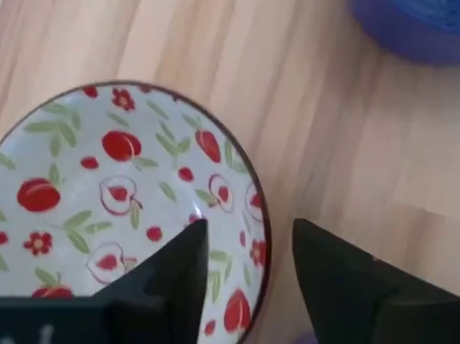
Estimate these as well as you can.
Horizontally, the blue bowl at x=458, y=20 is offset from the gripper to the right.
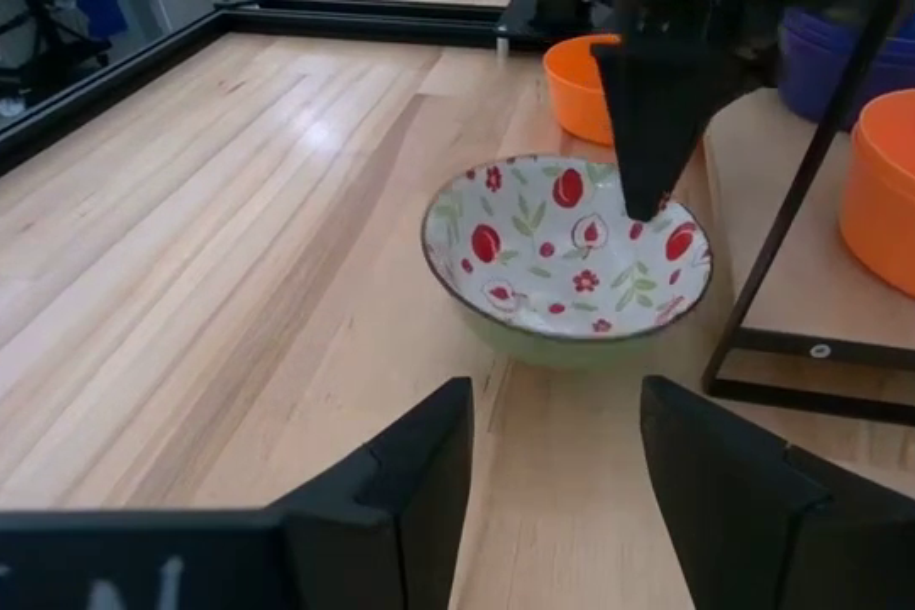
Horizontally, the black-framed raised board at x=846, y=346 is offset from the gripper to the right.
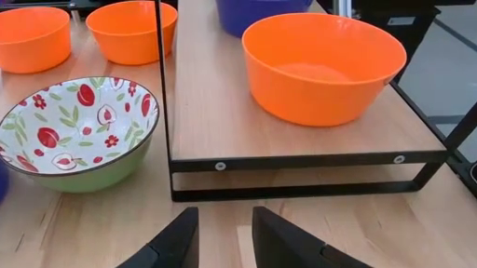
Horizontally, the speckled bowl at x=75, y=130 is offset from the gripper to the left.
